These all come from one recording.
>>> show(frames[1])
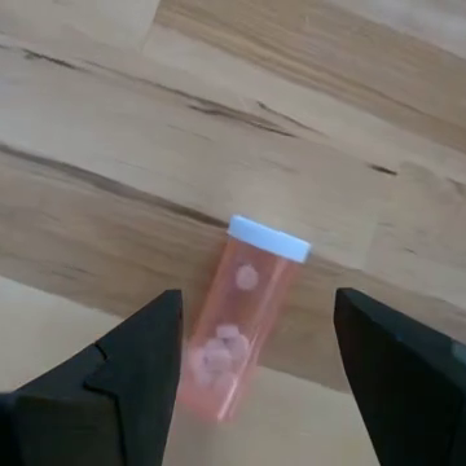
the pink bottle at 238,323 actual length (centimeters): 7.1
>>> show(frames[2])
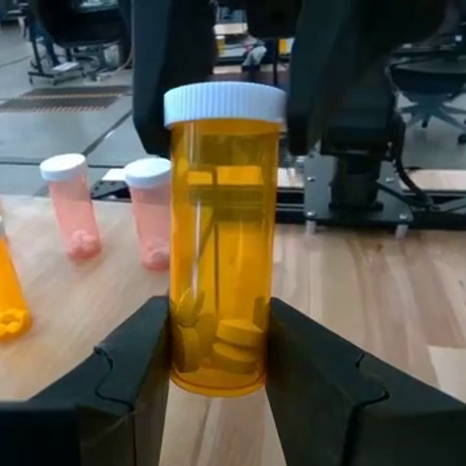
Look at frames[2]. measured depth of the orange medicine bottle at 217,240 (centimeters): 8.9
